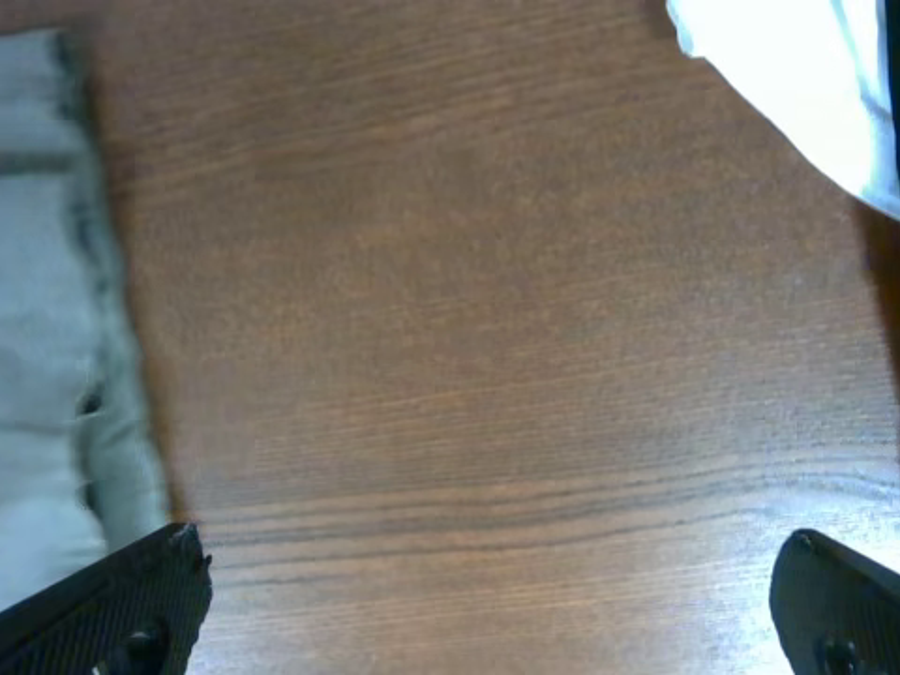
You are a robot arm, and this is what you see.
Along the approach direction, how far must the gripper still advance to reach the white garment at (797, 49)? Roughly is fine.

7 inches.

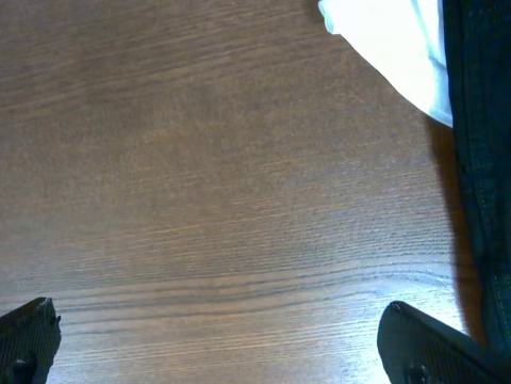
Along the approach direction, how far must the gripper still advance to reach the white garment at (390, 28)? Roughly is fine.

7 inches.

